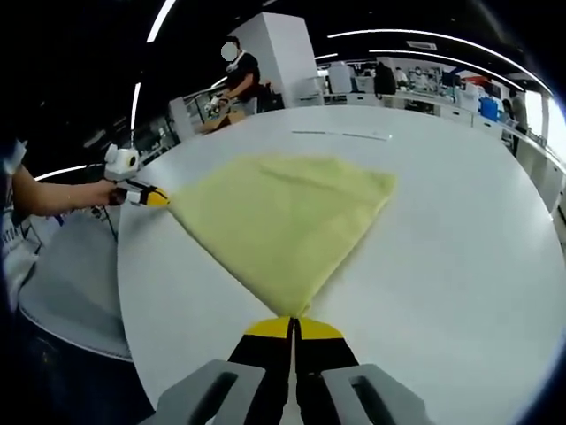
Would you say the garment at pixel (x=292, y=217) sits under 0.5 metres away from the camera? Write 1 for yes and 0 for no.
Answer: 1
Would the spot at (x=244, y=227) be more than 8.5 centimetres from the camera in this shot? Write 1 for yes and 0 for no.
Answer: 1
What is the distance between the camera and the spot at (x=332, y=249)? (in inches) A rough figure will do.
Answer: It's about 6 inches away.
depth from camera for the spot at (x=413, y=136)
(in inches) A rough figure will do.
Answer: It's roughly 13 inches from the lens.
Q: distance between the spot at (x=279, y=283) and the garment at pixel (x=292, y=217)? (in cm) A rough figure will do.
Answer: Roughly 8 centimetres in a straight line.
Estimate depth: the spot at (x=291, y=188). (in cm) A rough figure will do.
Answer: I'd estimate 24 centimetres.
